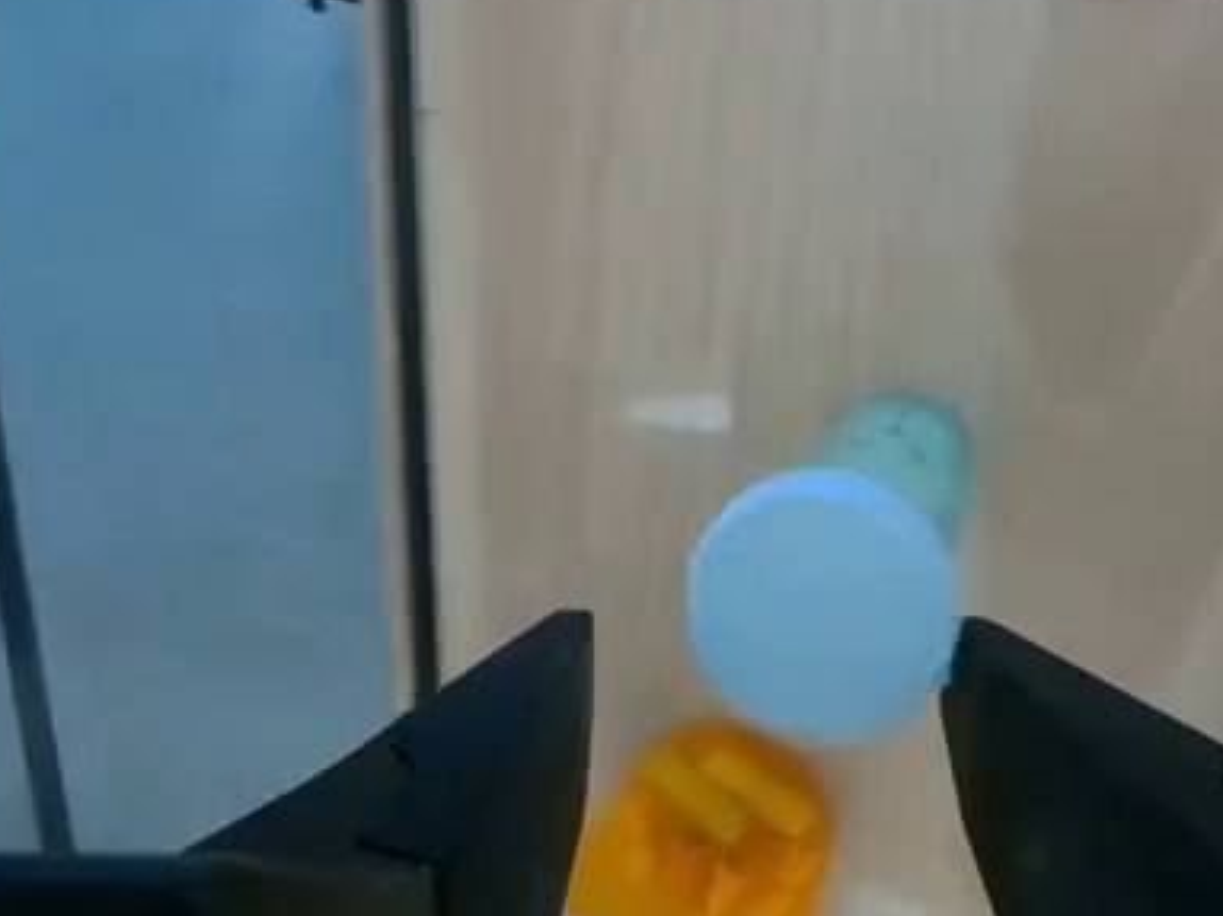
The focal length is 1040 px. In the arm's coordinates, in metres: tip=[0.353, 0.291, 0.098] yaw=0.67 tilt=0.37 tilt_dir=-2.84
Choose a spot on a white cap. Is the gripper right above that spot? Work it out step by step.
White cap: at (822, 585)
Where the gripper would land: (774, 667)
Offset right in the image ≈ 0.007 m
Offset up in the image ≈ 0.012 m
Image right, in the arm's axes = (cos(yaw), sin(yaw)) = (cos(0.67), sin(0.67)) = (0.784, 0.621)
Image up, in the arm's axes = (-sin(yaw), cos(yaw)) = (-0.621, 0.784)
Move = offset right × image right + offset up × image up = 0.007 × (0.784, 0.621) + 0.012 × (-0.621, 0.784) = (-0.002, 0.014) m
New position = tip + move = (0.353, 0.291) + (-0.002, 0.014) = (0.351, 0.305) m
Length of the move = √((-0.002)² + 0.014²) = 0.014 m
Lined up (within 0.02 m)? 0.014 < 0.02, so yes
